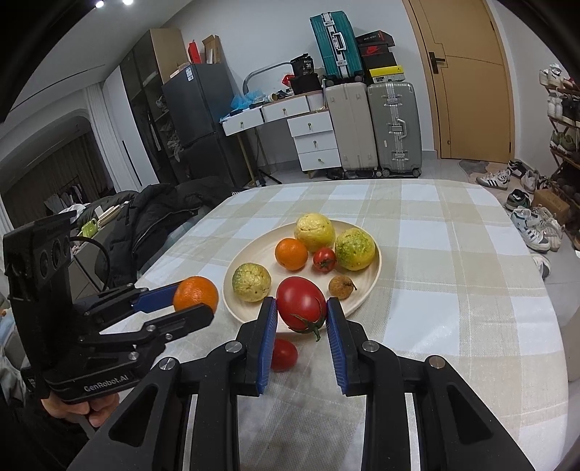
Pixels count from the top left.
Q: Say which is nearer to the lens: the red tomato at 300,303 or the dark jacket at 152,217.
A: the red tomato
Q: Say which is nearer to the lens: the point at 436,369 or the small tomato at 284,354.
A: the point at 436,369
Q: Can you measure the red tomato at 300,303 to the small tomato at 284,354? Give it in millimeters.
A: roughly 89 mm
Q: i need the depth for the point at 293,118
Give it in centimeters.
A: roughly 150.7 cm
